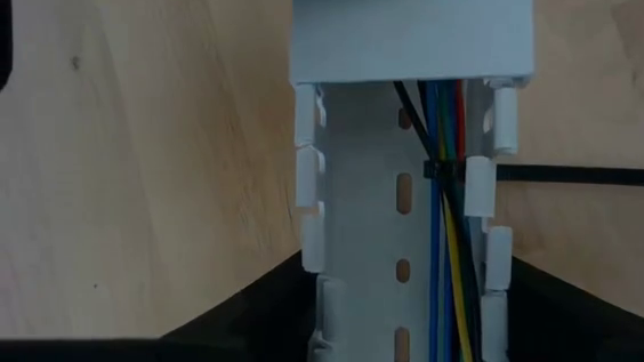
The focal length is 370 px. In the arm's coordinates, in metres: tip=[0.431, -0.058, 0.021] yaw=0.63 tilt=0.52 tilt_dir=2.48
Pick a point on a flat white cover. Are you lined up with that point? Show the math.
Flat white cover: pixel (411, 33)
Where the gripper would land: (402, 261)
Error right in the image ≈ 0.007 m
Error up in the image ≈ 0.048 m
Image right, in the arm's axes = (cos(yaw), sin(yaw)) = (cos(0.63), sin(0.63)) = (0.808, 0.589)
Image up, in the arm's axes = (-sin(yaw), cos(yaw)) = (-0.589, 0.808)
Move = error right × image right + error up × image up = 0.007 × (0.808, 0.589) + 0.048 × (-0.589, 0.808) = (-0.023, 0.043) m
Goal = tip + move = (0.431, -0.058) + (-0.023, 0.043) = (0.408, -0.015) m
Distance to move = √((-0.023)² + 0.043²) = 0.049 m
Lined up (within 0.02 m)? 0.049 ≥ 0.02, so no
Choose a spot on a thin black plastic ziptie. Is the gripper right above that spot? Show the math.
Thin black plastic ziptie: pixel (594, 176)
Where the gripper would land: (402, 261)
Error right in the image ≈ 0.063 m
Error up in the image ≈ 0.027 m
Image right, in the arm's axes = (cos(yaw), sin(yaw)) = (cos(0.63), sin(0.63)) = (0.808, 0.589)
Image up, in the arm's axes = (-sin(yaw), cos(yaw)) = (-0.589, 0.808)
Move = error right × image right + error up × image up = 0.063 × (0.808, 0.589) + 0.027 × (-0.589, 0.808) = (0.035, 0.059) m
Goal = tip + move = (0.431, -0.058) + (0.035, 0.059) = (0.466, 0.001) m
Distance to move = √(0.035² + 0.059²) = 0.069 m
Lined up (within 0.02 m)? 0.069 ≥ 0.02, so no
